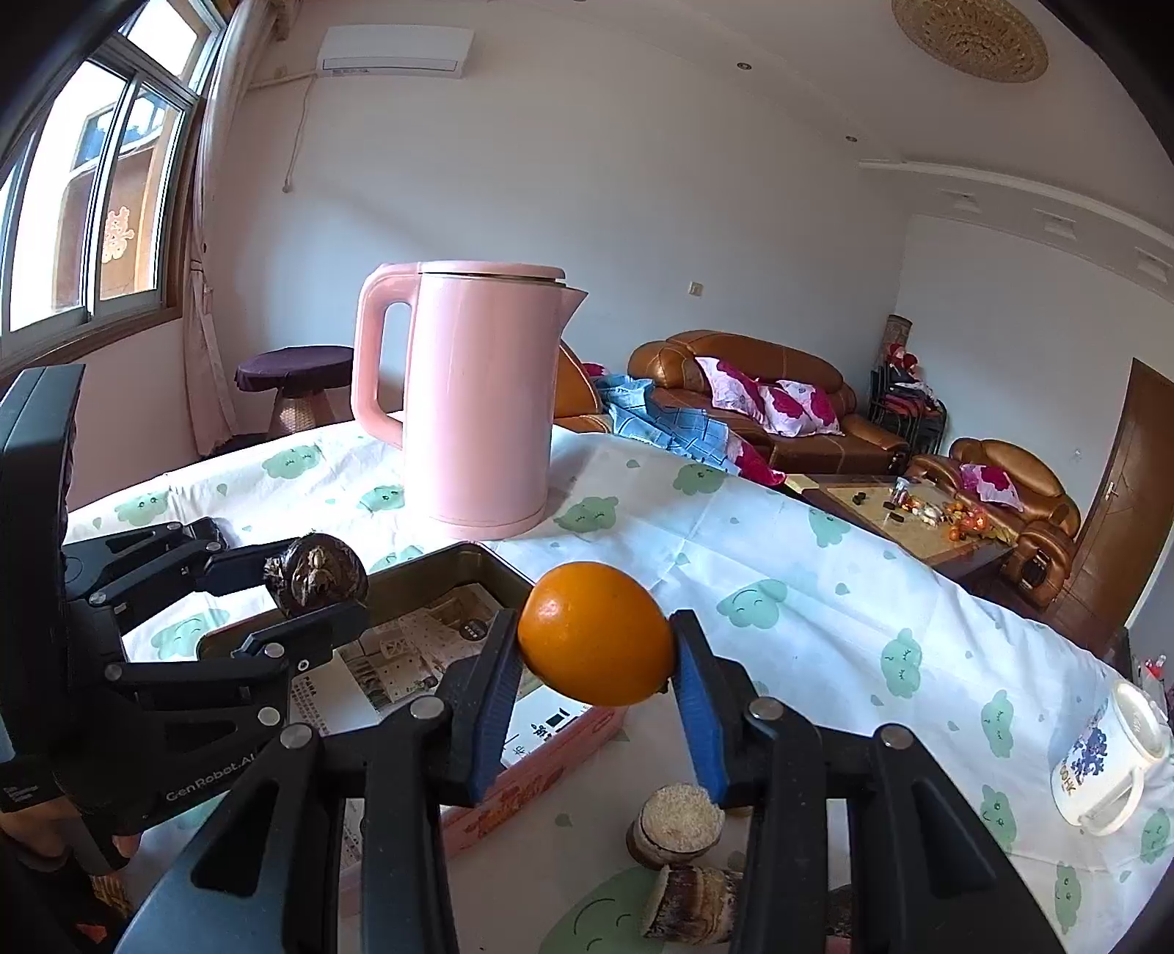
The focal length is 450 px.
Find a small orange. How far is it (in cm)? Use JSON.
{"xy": [593, 634], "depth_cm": 10.1}
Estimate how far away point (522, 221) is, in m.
2.09
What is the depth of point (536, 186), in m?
2.01
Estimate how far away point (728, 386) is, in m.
2.32
